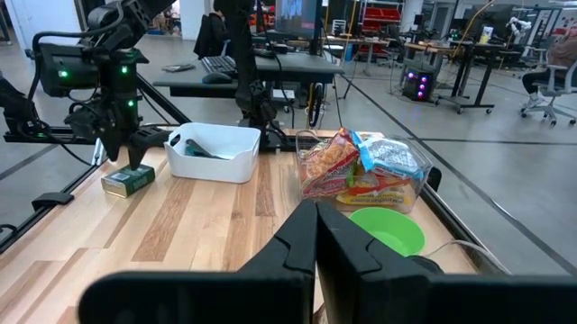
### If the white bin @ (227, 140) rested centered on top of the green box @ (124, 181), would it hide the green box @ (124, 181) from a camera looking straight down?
yes

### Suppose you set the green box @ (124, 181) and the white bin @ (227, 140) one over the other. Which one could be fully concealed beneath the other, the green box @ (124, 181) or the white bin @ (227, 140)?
the green box

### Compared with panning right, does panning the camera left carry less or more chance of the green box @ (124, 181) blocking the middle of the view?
more

